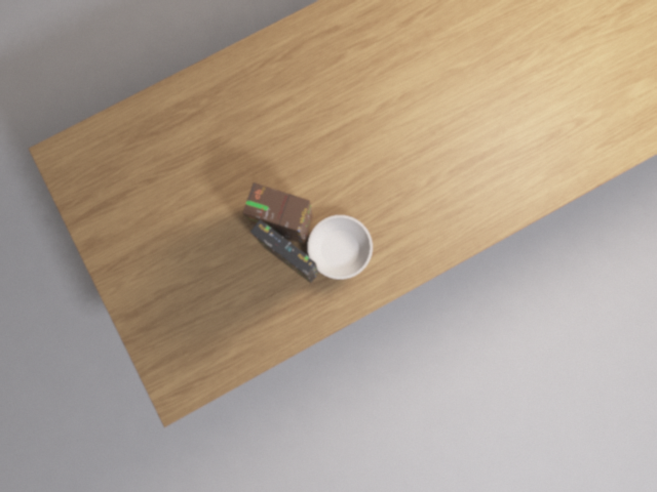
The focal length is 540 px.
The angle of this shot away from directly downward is 8°.
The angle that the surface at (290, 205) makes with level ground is 0°.
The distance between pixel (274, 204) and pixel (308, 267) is 5.9 inches.
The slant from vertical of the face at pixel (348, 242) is 90°.
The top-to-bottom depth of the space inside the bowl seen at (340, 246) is 1.5 inches.
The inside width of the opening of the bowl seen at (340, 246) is 5.2 inches.
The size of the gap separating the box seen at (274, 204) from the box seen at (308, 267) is 0.3 inches.
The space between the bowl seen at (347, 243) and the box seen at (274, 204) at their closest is 0.4 inches.
